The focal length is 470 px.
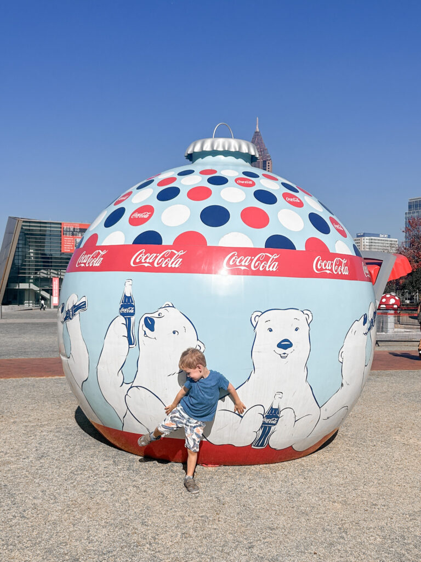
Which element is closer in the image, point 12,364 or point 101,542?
point 101,542

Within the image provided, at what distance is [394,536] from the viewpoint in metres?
3.87

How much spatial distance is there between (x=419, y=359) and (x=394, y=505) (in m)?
11.1

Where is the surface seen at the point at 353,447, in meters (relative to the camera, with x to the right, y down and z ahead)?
(1.82, 2.12, 6.05)

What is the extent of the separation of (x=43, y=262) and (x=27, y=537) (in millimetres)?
55061

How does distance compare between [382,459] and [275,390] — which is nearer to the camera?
[275,390]

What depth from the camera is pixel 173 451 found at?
5.20 m

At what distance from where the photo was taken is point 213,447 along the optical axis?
498cm

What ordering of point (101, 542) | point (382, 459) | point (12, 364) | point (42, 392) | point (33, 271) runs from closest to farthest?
point (101, 542) < point (382, 459) < point (42, 392) < point (12, 364) < point (33, 271)

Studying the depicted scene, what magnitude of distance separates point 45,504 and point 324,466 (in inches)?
117

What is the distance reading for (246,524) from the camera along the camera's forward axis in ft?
13.1

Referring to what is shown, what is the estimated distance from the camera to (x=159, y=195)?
5.48 metres

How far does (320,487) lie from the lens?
477 centimetres

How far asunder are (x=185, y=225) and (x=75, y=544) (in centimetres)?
306

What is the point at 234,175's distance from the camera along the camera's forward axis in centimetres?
571

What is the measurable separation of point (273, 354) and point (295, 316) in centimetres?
45

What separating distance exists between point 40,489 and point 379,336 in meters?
18.4

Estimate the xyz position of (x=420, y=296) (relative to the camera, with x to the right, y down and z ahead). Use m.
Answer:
(17.95, 1.29, 40.53)

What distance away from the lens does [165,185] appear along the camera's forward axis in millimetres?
5637

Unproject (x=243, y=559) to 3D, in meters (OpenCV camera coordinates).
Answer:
(0.24, 2.06, 3.51)

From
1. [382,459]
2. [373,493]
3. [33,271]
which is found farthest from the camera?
[33,271]

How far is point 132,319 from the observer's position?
16.0 ft

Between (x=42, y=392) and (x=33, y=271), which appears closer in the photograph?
(x=42, y=392)
